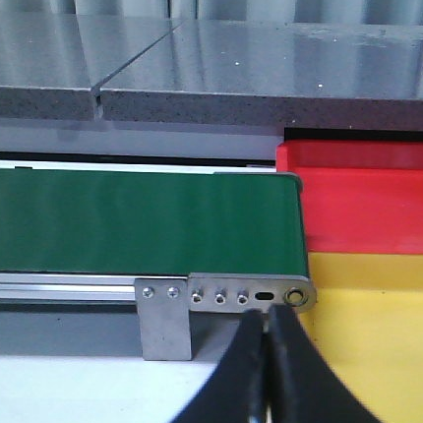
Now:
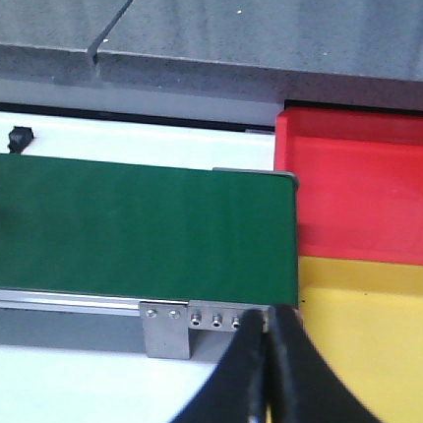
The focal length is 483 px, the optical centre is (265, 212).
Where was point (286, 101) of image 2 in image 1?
[286, 131]
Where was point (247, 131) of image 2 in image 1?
[248, 166]
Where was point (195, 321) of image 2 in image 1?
[196, 296]
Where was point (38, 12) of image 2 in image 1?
[46, 67]
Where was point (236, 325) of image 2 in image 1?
[242, 301]
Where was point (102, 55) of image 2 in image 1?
[105, 93]
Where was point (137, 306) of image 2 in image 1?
[132, 287]
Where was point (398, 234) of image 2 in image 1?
[412, 240]
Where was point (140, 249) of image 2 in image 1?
[136, 236]
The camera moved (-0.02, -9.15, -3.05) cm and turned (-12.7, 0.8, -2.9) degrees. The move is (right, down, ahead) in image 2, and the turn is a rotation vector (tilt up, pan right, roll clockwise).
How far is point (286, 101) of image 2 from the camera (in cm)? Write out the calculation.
In image 1: (286, 131)
Lens distortion: small
Corrected for the turn = (286, 131) rotated by (12.7, -0.8, 2.9) degrees = (288, 16)
Parallax in y = 16 - 101 = -85 px
Pixels from centre = 16 - 212 = -196 px
Depth = (focal length × move down - pixels from centre × move ahead) / parallax = (483 × (-9.15) - (-196) × (-3.05)) / (-85) = (-4419.45 - 597.8) / (-85) = -5017.25 / (-85) = 59.0 cm
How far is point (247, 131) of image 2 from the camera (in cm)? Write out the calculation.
In image 1: (248, 166)
Lens distortion: small
Corrected for the turn = (248, 166) rotated by (12.7, -0.8, 2.9) degrees = (246, 53)
Parallax in y = 53 - 131 = -78 px
Pixels from centre = 53 - 212 = -159 px
Depth = (focal length × move down - pixels from centre × move ahead) / parallax = (483 × (-9.15) - (-159) × (-3.05)) / (-78) = (-4419.45 - 484.95) / (-78) = -4904.4 / (-78) = 62.9 cm
